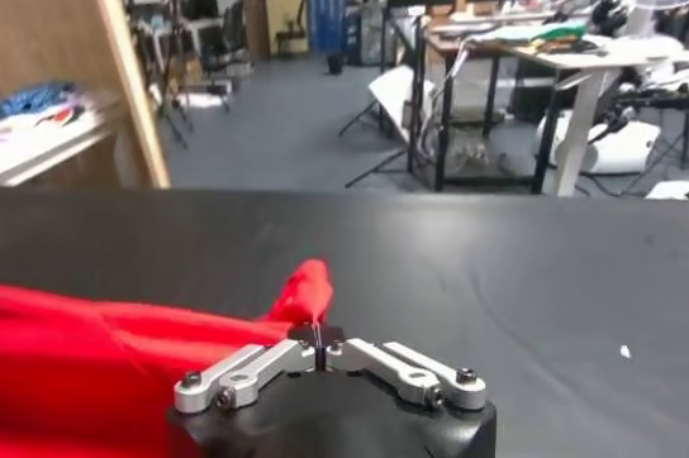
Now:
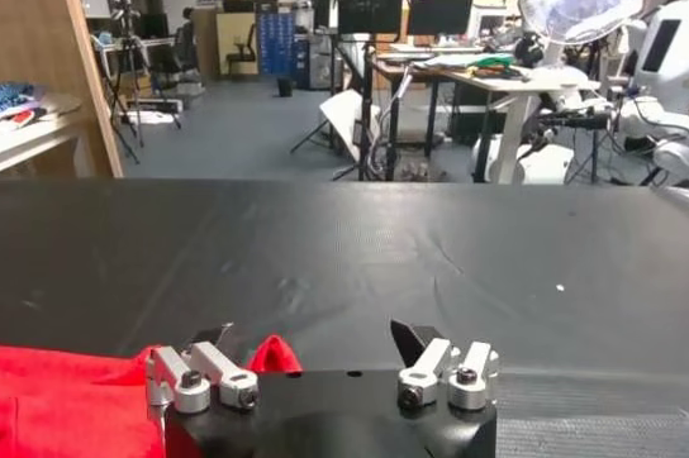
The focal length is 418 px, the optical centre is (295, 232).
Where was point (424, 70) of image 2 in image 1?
[482, 45]
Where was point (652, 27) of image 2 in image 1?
out of view
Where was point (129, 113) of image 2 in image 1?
[179, 97]
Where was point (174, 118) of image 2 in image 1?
[222, 100]
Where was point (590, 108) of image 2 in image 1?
[684, 83]
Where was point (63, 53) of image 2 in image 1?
[105, 47]
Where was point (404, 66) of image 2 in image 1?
[460, 41]
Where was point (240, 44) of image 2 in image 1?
[289, 21]
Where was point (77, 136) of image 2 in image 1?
[117, 130]
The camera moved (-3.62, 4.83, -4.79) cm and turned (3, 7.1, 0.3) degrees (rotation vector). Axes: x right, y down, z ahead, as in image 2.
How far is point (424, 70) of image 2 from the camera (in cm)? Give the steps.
Same point in image 1: (482, 45)
Lens distortion: small
Without the rotation = (482, 45) rotated by (-3, -7.1, -0.3) degrees = (419, 78)
Disparity in y = 78 - 70 = 8 px, too small to triangulate
Depth ~ 184.3 cm
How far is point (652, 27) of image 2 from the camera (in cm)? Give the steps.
Same point in image 1: out of view, so can't triangulate
Depth ~ 142.5 cm
